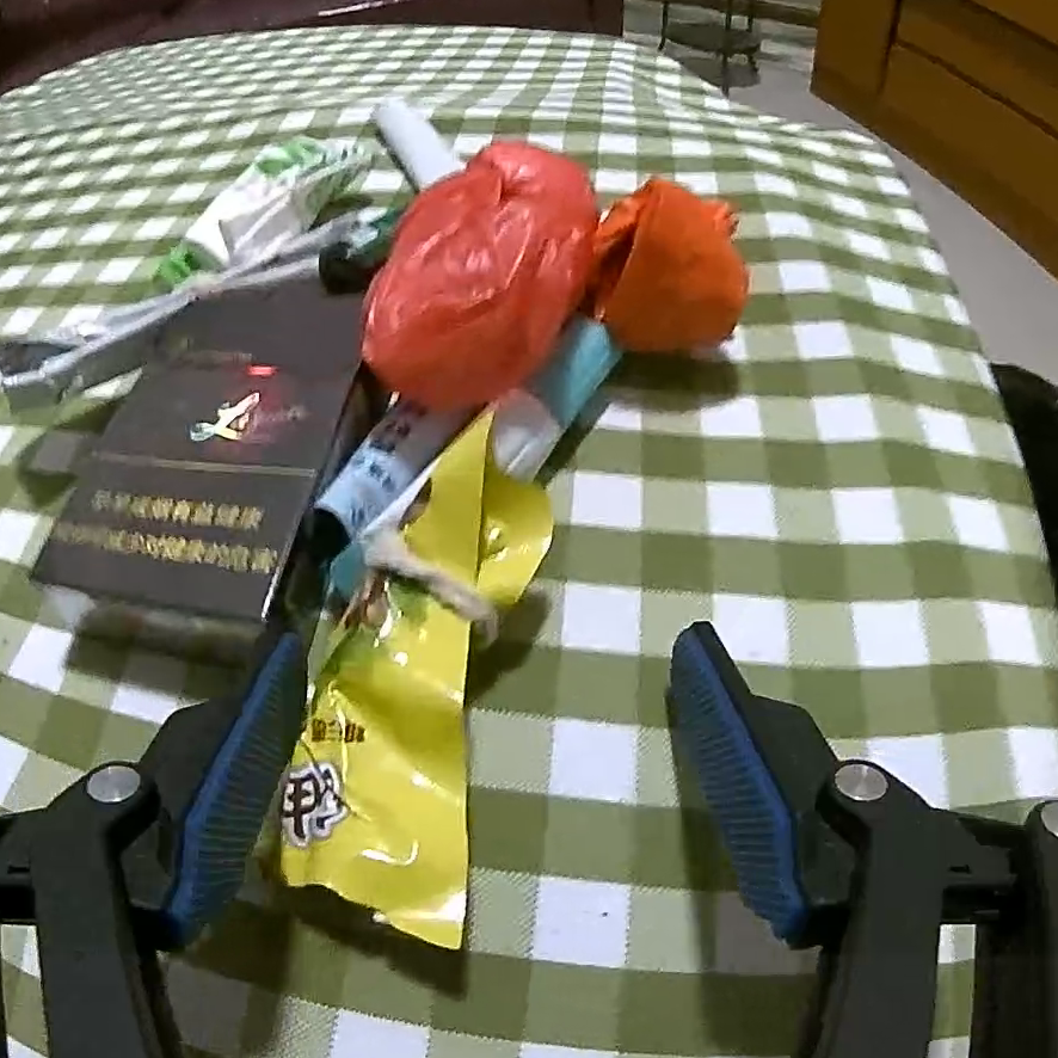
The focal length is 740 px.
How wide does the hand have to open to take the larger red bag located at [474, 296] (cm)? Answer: 3.8 centimeters
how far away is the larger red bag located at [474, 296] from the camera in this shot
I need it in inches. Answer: 5.1 inches
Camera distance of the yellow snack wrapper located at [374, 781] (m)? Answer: 0.097 meters
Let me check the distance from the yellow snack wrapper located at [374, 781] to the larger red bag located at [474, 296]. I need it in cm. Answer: 8.3 centimeters
